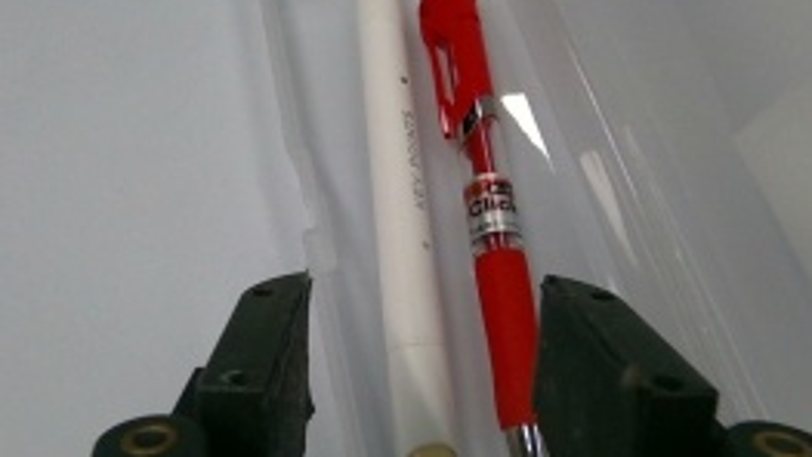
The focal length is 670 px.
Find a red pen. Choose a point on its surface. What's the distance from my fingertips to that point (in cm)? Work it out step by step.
Where the fingertips would meet: at (410, 316), depth: about 11.2 cm
Red pen: at (452, 20), depth: about 17.6 cm
Ahead = object depth - fingertip depth = 17.6 - 11.2 = 6.4 cm
Right of the fingertips: about 1.6 cm
Down from the fingertips: about -7.4 cm
Straight-line distance = sqrt(ahead^2 + right^2 + down^2) = sqrt(6.4^2 + 1.6^2 + (-7.4)^2) = 9.9 cm
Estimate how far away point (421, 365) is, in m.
0.139
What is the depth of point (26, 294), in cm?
16.8
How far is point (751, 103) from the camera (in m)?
0.168
